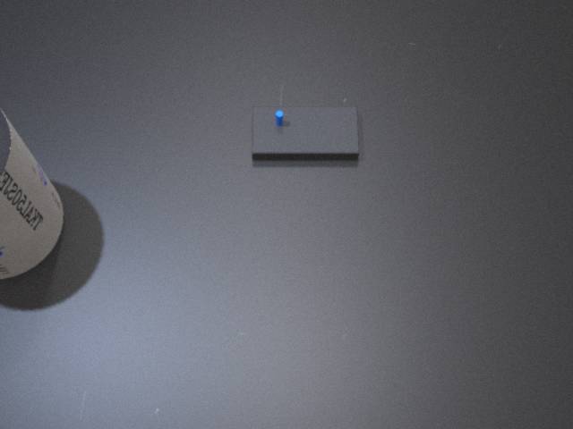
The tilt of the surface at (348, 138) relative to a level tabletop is 0 degrees.
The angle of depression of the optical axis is 68 degrees.
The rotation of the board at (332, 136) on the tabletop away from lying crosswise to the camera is 0 degrees.
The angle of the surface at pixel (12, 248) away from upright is 0 degrees.
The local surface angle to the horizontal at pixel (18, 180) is 90 degrees.
